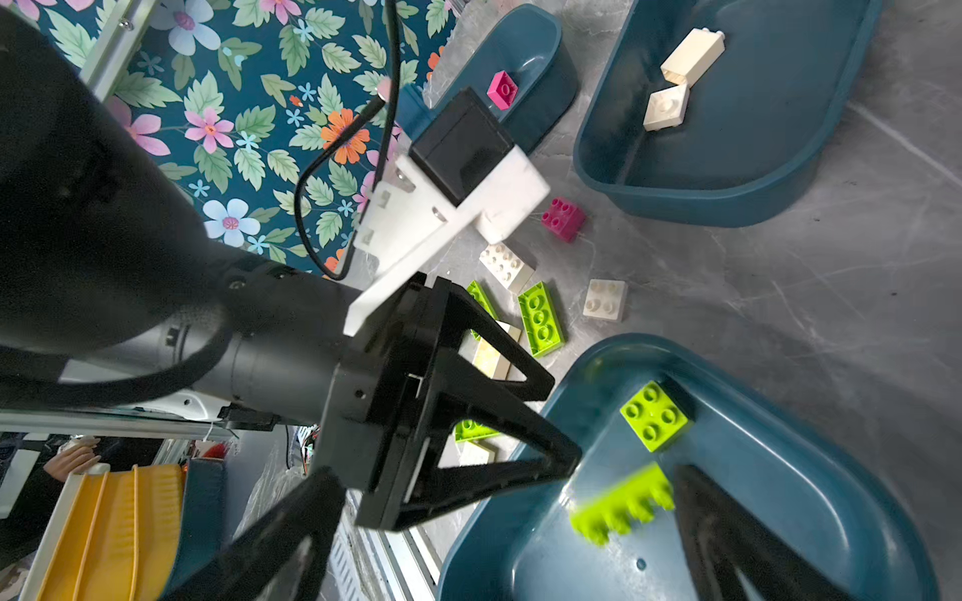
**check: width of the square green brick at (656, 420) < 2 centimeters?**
no

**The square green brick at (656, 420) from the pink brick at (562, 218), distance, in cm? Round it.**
19 centimeters

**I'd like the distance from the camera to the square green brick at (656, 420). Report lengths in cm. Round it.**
22 centimeters

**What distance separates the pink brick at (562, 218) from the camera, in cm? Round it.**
33 centimeters

